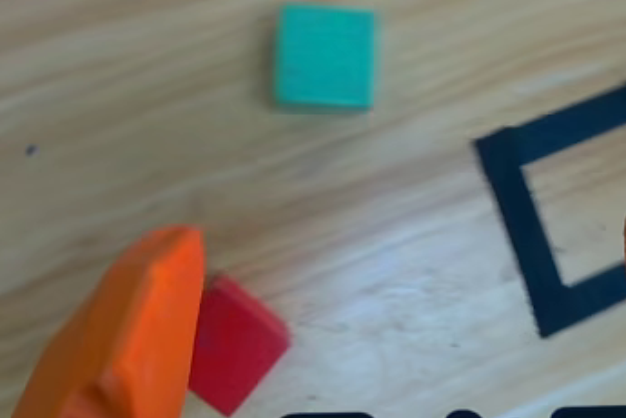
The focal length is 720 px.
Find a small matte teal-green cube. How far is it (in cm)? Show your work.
Position in the image: (327, 46)
Opposite edges: (276, 54), (375, 58)
Size in pixels = √((375 − 276)² + (58 − 54)²) = 99 px
Physical size ≈ 4.0 cm
Depth = focal length × physical size / size in pixels = 720 × 4.0 / 99 = 29.1 cm
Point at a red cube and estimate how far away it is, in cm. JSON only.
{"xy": [242, 338], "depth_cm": 28.5}
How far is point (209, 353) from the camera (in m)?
0.283
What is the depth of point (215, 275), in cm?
32.4
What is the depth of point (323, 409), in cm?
33.3
